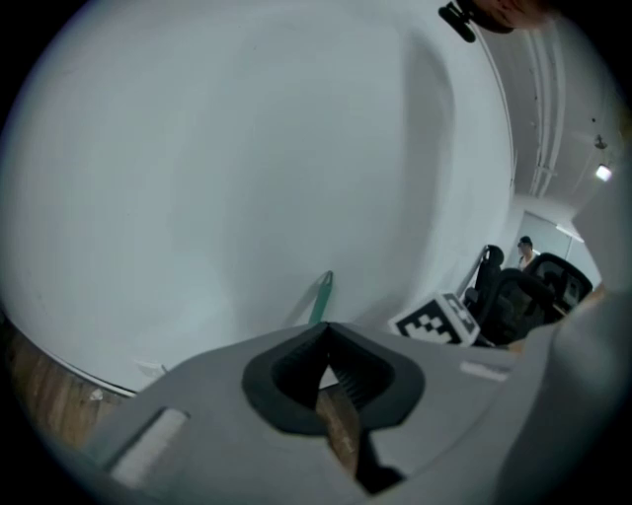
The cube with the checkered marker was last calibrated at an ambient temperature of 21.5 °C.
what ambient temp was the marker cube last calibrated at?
It was last calibrated at 21.5 °C.

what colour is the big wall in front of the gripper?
white

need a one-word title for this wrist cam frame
Gripper

What depth would a depth sensor at the camera report for the point at (x=321, y=296)?
26.0 centimetres

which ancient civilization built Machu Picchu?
The Inca built Machu Picchu in the 15th century.

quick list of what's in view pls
gripper jaws, white wall, green stick-like object, black-and-white marker cube, black chairs, people, wood floor

Distance of the point at (x=207, y=324) from camera < 40 centimetres? True or false?
true

I need to know: is the point at (x=399, y=126) nearer the camera than the point at (x=437, y=204) is? True or false?
true

